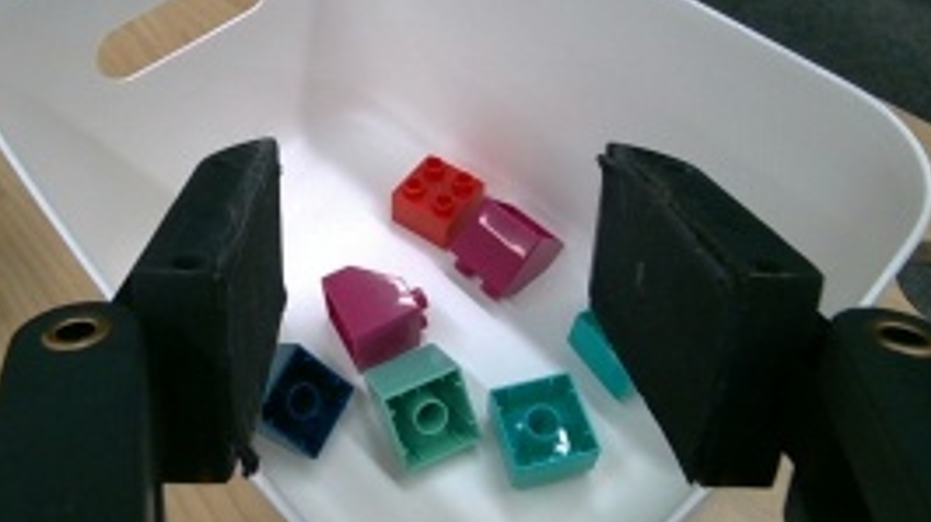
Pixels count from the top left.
How wide should I open the fingers to get around the red block at (435, 194)? 3.3 cm
Order the dark blue block at (306, 397) and the red block at (435, 194) by distance to the camera: which is closest? The dark blue block
